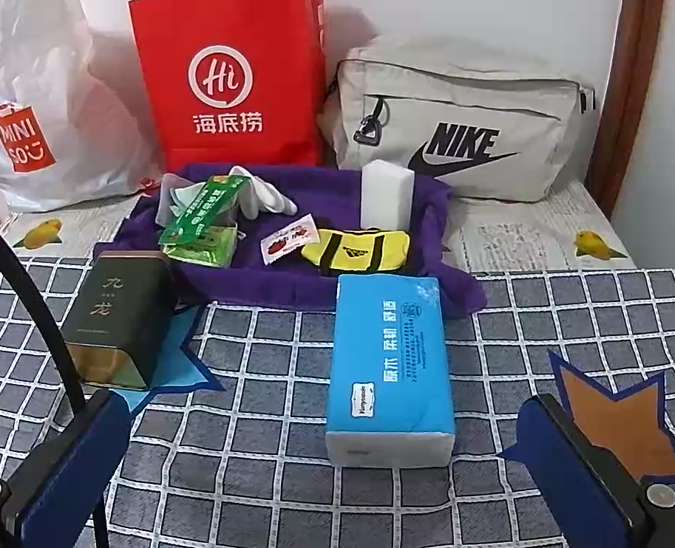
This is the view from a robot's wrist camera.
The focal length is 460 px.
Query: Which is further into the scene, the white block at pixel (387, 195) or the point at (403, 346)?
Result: The white block at pixel (387, 195).
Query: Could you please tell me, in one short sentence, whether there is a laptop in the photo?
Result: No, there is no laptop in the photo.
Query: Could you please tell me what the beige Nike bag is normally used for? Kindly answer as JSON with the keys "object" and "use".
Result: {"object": "beige Nike bag", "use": "carrying personal belongings"}
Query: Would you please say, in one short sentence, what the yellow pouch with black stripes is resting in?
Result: The yellow pouch is in the purple fabric-covered tray.
